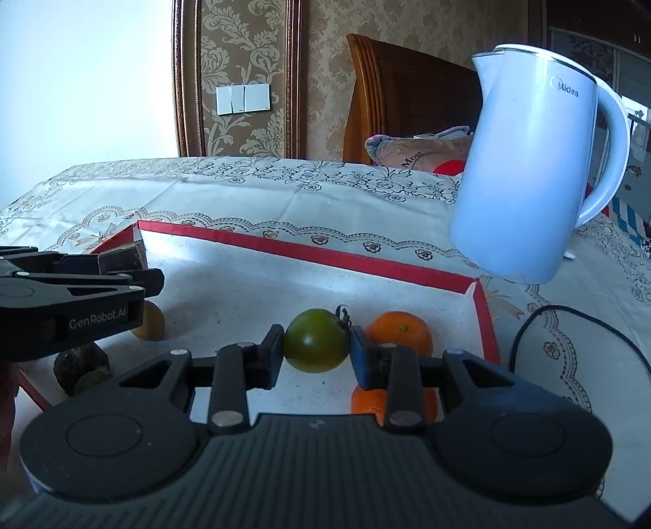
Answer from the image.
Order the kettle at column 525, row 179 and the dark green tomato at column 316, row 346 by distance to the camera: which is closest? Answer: The dark green tomato
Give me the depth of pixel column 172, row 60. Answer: Approximately 66.1 cm
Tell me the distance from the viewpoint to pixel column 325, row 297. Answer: Approximately 23.4 cm
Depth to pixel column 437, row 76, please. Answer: Approximately 117.7 cm
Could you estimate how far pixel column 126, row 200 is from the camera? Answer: Approximately 40.3 cm
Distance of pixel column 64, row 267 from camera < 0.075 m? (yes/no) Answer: No
